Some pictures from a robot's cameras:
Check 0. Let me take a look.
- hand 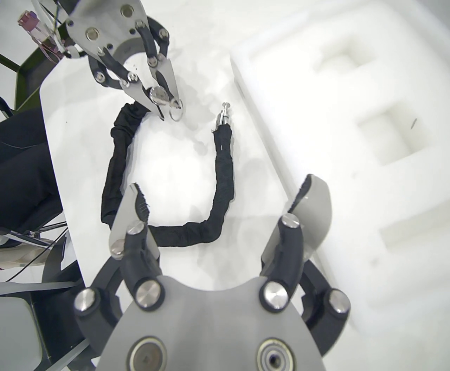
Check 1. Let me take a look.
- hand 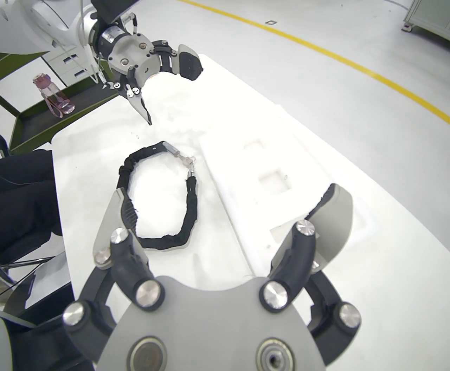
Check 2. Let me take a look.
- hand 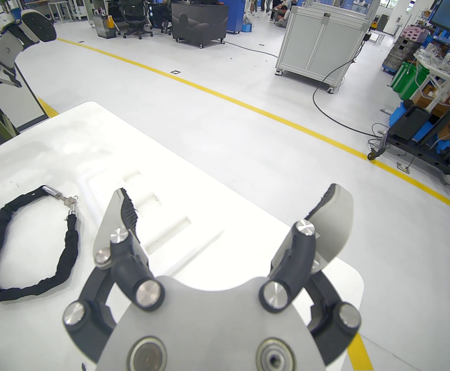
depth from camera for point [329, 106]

~209.1 centimetres

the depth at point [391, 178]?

~135.4 centimetres

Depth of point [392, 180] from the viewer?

~134.0 centimetres

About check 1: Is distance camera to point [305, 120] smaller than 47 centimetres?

No

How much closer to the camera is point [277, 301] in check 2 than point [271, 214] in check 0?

13.8 centimetres

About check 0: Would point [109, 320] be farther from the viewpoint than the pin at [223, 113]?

No

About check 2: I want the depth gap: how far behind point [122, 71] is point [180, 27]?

~90.9 centimetres

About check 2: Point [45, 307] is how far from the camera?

~26.6 centimetres

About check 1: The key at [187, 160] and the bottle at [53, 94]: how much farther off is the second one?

~43.4 centimetres

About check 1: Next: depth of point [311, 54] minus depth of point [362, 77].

~21.3 centimetres

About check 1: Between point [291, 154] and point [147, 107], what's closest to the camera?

Point [291, 154]

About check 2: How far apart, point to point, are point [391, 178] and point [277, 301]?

~200.4 centimetres

